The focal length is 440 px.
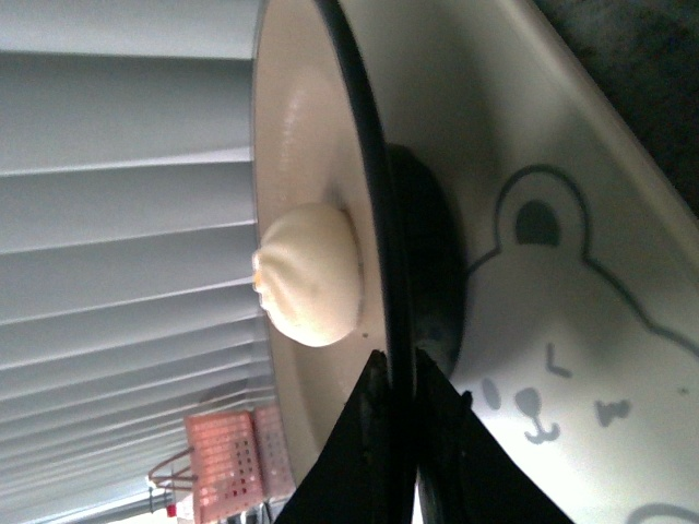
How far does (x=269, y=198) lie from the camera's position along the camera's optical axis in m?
0.246

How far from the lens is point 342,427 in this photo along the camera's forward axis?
72mm

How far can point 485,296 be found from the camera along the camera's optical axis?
0.452ft

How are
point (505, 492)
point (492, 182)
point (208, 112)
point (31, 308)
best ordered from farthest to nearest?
point (31, 308)
point (208, 112)
point (492, 182)
point (505, 492)

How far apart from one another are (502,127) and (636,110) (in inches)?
1.43

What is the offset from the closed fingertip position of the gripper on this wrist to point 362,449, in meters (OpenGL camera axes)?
(-0.006, -0.006, 0.033)

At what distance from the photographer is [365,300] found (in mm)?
163

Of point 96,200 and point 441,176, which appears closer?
point 441,176

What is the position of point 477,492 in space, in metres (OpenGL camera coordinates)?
(0.018, -0.031, -0.060)

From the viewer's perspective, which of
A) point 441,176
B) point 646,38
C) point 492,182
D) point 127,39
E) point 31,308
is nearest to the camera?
point 646,38

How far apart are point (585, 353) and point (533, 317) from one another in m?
0.018

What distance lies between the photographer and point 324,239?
0.159 meters

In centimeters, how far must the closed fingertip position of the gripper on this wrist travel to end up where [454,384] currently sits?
7.3

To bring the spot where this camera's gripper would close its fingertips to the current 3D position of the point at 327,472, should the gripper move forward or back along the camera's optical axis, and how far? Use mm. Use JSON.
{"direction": "back", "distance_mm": 37}

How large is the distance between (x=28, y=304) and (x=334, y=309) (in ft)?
1.808

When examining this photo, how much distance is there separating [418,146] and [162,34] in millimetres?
220

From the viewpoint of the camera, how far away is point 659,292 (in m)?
0.084

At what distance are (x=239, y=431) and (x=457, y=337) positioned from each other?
3.650ft

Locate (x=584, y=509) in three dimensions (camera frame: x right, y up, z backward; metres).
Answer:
(0.061, -0.063, -0.111)

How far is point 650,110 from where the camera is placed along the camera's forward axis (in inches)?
3.29

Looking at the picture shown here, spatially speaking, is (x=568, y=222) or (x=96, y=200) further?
(x=96, y=200)

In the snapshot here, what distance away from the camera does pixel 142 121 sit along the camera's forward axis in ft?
1.155

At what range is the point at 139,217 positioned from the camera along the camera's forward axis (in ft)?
1.497

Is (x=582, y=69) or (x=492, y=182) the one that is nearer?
(x=582, y=69)

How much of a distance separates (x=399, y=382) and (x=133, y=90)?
356mm

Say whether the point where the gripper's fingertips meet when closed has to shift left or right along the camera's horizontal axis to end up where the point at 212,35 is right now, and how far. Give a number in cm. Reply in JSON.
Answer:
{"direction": "left", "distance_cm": 10.1}

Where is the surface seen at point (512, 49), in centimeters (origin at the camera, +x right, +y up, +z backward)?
(4.1, 5.5, -10.9)
